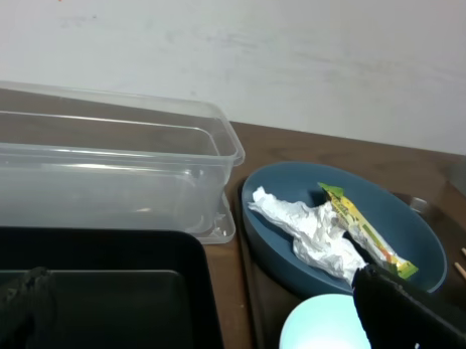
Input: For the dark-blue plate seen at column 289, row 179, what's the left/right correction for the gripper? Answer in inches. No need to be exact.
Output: The TCP must translate sideways to align with the dark-blue plate seen at column 289, row 179, by 4 in right.
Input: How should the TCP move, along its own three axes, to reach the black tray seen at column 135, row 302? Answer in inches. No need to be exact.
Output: The fingertips will meet the black tray seen at column 135, row 302 after a gripper-frame move of 2 in left, 6 in down and 5 in forward.
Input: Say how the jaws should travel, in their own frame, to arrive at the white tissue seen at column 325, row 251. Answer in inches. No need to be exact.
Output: Using the gripper's own axes, the move from the fingertips to the white tissue seen at column 325, row 251 is 5 in right, 5 in down and 7 in forward.
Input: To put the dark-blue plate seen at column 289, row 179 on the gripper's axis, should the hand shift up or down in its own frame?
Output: In gripper coordinates, the vertical direction toward the dark-blue plate seen at column 289, row 179 is down.
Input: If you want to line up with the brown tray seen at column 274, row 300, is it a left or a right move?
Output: From the hand's current position, the brown tray seen at column 274, row 300 is to the right.
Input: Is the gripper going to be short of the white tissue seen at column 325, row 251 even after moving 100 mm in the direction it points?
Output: yes
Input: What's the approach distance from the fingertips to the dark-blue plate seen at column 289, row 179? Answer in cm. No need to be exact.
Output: Counting only the direction the gripper points, the dark-blue plate seen at column 289, row 179 is ahead of the jaw tips by 29 cm.
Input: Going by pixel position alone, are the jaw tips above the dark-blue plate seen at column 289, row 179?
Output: No.
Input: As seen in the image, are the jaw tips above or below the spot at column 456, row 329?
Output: The jaw tips appear above the spot at column 456, row 329 in the image.
